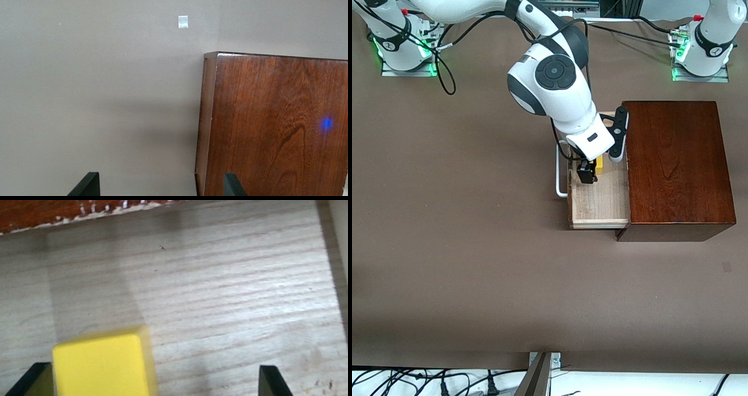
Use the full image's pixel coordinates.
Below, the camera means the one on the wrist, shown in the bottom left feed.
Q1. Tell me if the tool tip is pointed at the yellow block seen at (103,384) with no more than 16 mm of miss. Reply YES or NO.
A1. NO.

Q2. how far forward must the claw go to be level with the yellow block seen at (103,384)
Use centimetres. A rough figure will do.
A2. Only counting the approach direction, the yellow block seen at (103,384) is forward of the fingertip plane by 2 cm.

